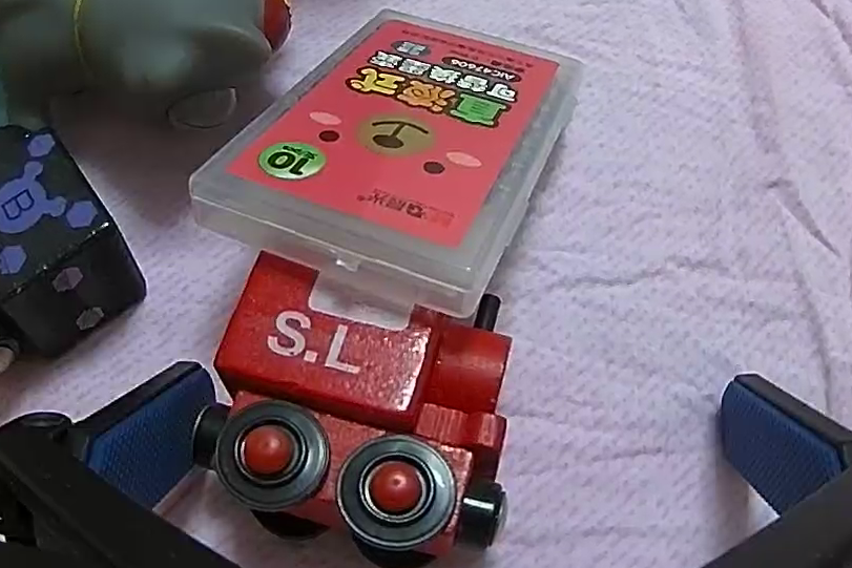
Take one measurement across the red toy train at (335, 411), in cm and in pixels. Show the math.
Physical span ≈ 4.6 cm
Edge pixels: (229, 392), (502, 443)
Apparent span = √((502 − 229)² + (443 − 392)²) = 278 px
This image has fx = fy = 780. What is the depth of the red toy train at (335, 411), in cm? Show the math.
Distance = focal length × physical span / apparent span = 780 × 4.6 / 278 = 12.9 cm
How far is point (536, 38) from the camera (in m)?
0.20
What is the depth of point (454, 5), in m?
0.21
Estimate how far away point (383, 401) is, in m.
0.12
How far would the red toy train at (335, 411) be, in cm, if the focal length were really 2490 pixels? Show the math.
Distance = focal length × physical span / apparent span = 2490 × 4.6 / 278 = 41.2 cm
